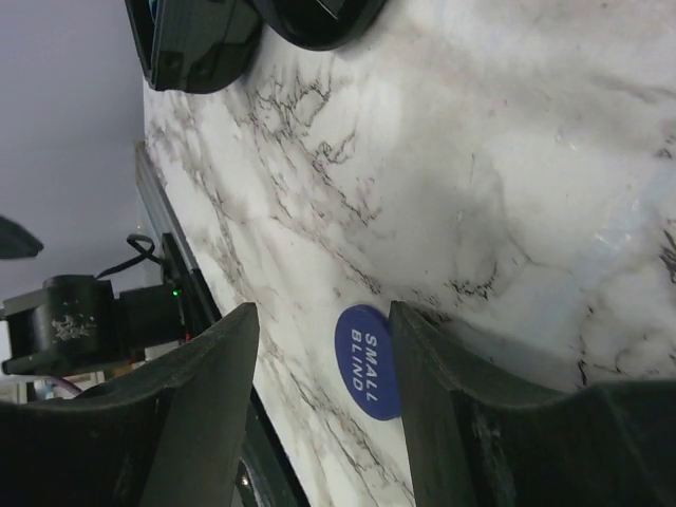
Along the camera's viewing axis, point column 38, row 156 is 54 cm out.
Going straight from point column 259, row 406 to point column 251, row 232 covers 14 cm.
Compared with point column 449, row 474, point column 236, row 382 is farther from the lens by 4 cm.
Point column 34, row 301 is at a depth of 35 cm.
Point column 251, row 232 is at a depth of 27 cm.
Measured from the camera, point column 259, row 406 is 32 cm away.
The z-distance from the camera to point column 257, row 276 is 27 cm.
